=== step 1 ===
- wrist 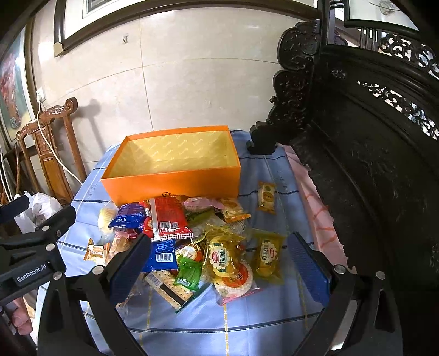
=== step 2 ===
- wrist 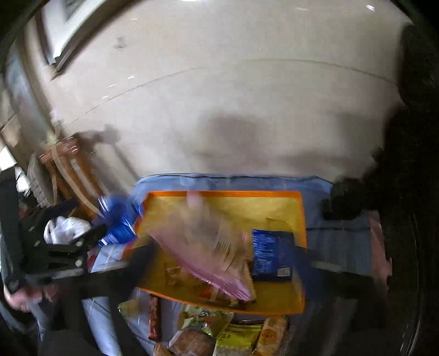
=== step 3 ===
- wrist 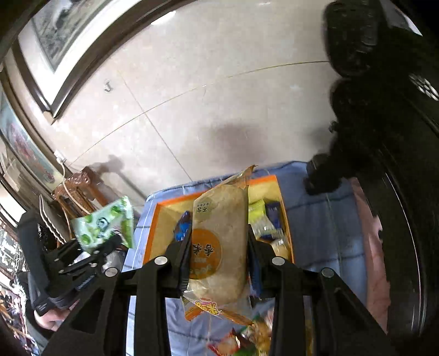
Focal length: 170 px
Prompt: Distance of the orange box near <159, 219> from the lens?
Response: Around 44cm

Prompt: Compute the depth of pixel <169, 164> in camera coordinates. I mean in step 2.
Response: Around 51cm

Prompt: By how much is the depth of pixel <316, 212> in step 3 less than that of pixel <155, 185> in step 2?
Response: 17cm

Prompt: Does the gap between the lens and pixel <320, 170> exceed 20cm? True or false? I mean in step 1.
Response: True

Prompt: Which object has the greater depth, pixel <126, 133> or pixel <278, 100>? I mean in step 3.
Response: Pixel <126, 133>

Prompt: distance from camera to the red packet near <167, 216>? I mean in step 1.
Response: Around 30cm

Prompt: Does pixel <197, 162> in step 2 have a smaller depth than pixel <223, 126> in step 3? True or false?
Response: False

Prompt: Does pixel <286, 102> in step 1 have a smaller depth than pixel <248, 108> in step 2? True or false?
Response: False

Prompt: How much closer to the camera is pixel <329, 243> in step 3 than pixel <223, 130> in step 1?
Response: 19cm

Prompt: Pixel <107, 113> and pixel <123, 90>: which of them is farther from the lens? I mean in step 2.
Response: Pixel <107, 113>

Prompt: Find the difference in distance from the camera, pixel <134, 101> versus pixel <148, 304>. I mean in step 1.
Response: Around 28cm

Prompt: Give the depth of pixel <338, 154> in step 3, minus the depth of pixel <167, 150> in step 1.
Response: -22cm

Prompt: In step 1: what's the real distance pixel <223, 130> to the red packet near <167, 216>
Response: Around 33cm

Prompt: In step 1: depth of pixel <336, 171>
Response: Around 36cm

